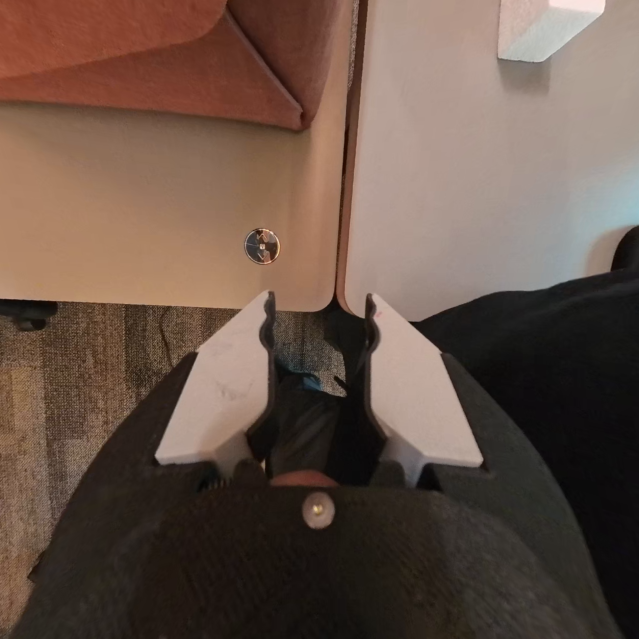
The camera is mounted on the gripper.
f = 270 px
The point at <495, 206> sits twenty-seven centimetres from the camera.
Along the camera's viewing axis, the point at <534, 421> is sixteen centimetres out.
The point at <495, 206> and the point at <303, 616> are thirty-three centimetres apart.
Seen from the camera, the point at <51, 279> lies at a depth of twenty-five centimetres.
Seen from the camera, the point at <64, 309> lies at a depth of ninety-two centimetres.
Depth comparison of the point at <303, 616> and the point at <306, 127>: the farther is the point at <306, 127>.
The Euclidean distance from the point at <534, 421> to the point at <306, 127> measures thirty centimetres.
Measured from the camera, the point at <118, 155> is twenty-four centimetres away.
